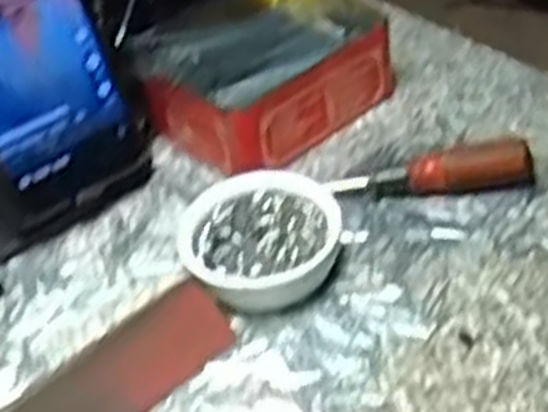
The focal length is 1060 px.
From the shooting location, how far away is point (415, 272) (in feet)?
1.620

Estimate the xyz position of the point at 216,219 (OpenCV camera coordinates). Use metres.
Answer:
(-0.027, 0.006, 0.512)

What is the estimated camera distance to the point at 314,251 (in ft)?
1.613

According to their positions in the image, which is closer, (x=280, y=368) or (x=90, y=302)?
(x=280, y=368)

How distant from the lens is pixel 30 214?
20.78 inches

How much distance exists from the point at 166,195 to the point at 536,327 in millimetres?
208

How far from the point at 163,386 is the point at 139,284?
72 millimetres

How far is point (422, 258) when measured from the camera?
19.72 inches

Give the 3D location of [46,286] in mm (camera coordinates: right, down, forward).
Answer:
(-108, 38, 518)

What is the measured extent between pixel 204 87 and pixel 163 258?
0.095 m

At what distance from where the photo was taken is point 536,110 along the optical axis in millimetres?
583

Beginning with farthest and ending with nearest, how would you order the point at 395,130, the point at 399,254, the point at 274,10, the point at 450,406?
the point at 274,10 > the point at 395,130 > the point at 399,254 > the point at 450,406

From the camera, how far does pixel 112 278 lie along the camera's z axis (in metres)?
0.519

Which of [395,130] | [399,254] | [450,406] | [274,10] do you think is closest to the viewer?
[450,406]

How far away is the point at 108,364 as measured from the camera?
44.5 cm

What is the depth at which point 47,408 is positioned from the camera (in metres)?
0.431

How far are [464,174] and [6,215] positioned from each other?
225 mm

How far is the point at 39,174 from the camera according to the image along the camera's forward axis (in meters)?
0.523

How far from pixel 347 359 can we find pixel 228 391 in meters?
0.052

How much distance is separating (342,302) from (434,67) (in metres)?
0.203

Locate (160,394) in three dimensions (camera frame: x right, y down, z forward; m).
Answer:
(-0.047, 0.078, 0.455)

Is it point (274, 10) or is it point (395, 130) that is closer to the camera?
point (395, 130)

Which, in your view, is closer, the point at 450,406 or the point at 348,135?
the point at 450,406
